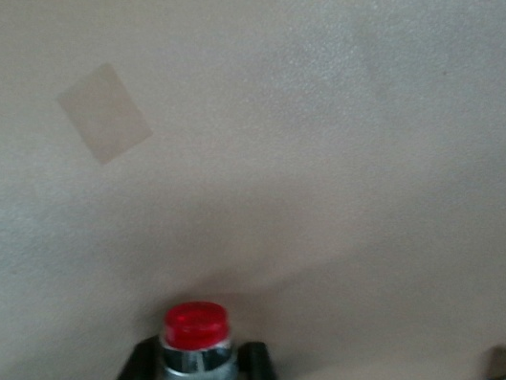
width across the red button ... 2.2 centimeters.
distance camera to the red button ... 13.0 centimeters.
